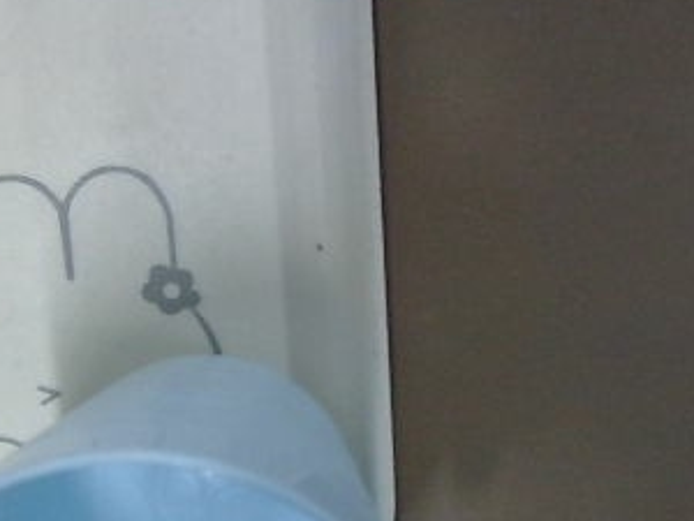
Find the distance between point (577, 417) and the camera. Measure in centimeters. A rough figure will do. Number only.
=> 22
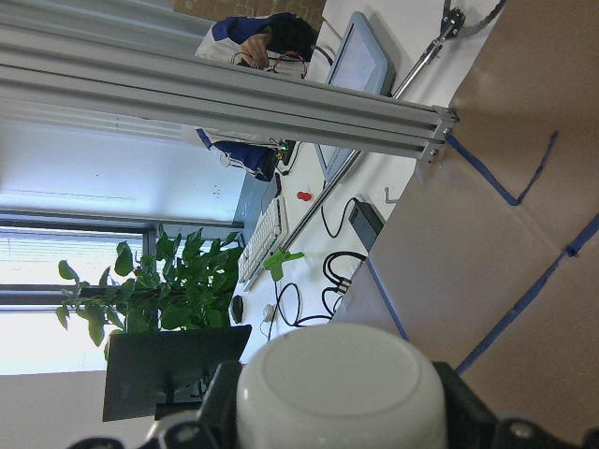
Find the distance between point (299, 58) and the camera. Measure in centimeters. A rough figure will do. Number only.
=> 128
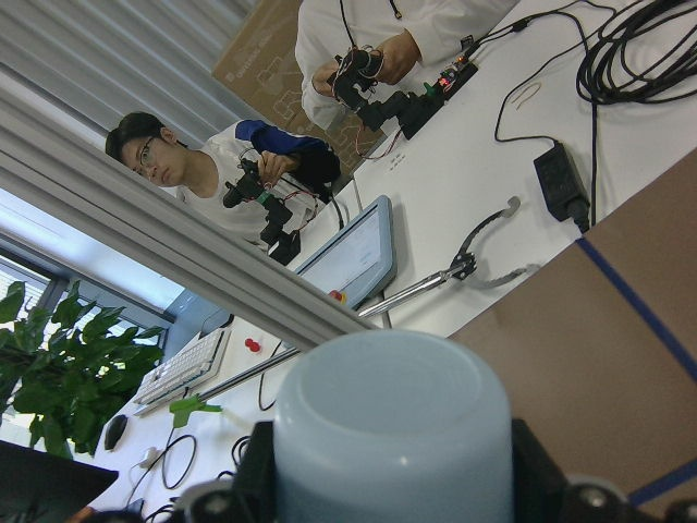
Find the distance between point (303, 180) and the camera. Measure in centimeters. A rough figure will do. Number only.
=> 138
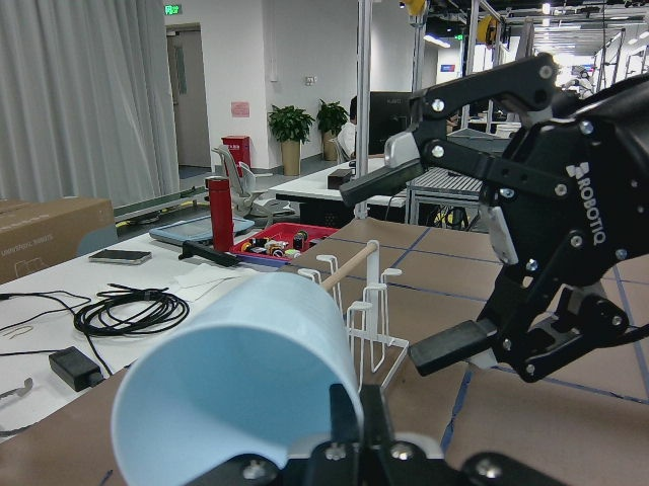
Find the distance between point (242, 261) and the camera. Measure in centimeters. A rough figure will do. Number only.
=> 132
